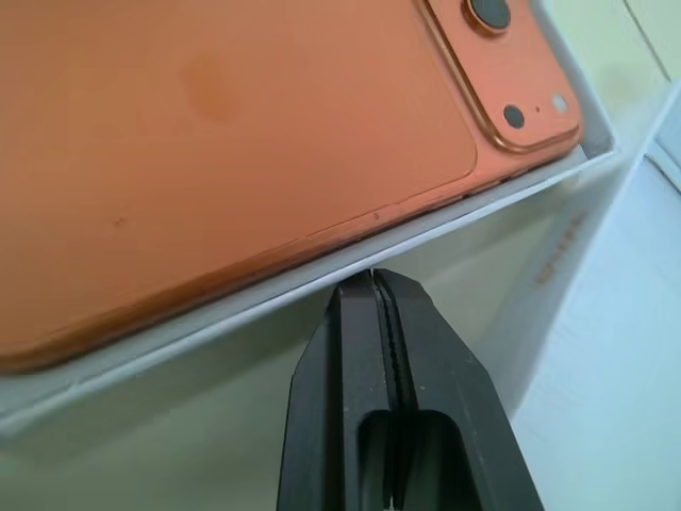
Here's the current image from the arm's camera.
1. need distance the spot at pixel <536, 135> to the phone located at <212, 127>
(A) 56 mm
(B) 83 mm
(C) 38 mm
(B) 83 mm
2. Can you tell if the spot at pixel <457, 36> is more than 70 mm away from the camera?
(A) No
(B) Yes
(B) Yes
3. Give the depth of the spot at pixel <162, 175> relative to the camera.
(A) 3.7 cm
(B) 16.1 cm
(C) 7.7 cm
(C) 7.7 cm
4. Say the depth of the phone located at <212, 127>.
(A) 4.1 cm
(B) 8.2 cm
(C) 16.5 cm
(B) 8.2 cm
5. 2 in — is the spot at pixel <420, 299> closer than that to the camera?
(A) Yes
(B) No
(B) No
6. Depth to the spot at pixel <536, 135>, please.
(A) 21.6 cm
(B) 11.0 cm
(B) 11.0 cm
